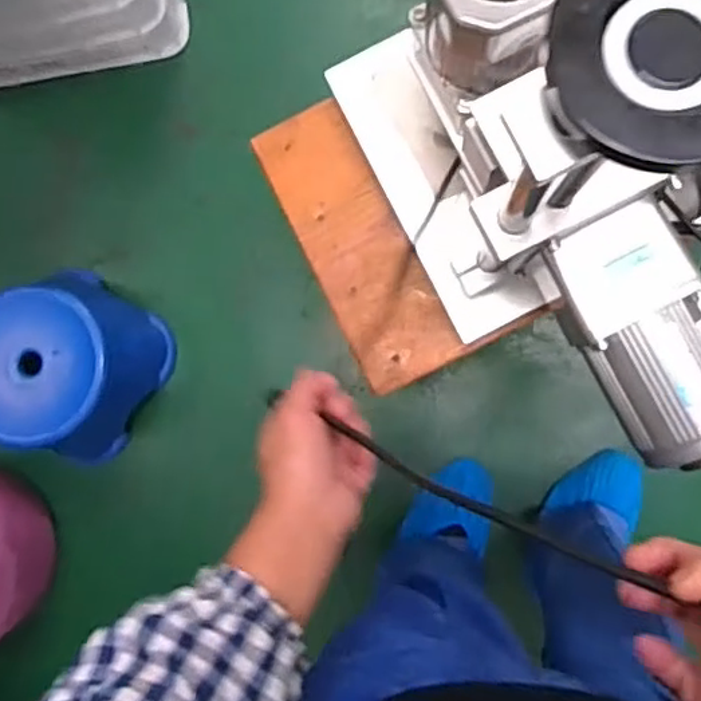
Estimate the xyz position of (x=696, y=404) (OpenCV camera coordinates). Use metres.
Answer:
(0.230, 0.033, 0.542)

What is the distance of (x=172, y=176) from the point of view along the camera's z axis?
1392 mm

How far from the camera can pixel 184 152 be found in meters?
1.380

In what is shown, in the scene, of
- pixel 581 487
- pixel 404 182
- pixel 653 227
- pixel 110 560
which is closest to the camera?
pixel 653 227

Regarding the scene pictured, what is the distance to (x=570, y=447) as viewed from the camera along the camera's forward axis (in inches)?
50.72

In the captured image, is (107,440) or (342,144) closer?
(342,144)

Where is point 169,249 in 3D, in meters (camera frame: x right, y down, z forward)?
(-0.311, -0.178, 1.393)

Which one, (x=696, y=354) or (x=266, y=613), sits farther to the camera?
(x=696, y=354)

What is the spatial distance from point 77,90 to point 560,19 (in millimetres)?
1345

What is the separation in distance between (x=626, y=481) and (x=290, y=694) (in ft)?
3.033

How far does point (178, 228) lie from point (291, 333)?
26.8cm

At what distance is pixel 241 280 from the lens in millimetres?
1345

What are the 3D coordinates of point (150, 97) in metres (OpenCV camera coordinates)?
(-0.349, -0.445, 1.381)

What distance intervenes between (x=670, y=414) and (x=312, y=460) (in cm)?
23.9

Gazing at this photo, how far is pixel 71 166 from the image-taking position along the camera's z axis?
1.437 meters

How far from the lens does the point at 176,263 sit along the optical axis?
138.7 centimetres

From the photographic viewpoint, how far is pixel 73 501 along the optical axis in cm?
136.2

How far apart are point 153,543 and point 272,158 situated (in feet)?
2.594

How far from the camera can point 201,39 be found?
134.0 cm

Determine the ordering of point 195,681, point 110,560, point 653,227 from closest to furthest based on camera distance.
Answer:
point 195,681 < point 653,227 < point 110,560

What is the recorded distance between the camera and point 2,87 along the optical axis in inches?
54.72

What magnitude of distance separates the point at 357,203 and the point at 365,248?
47 millimetres

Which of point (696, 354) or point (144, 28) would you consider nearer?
point (696, 354)
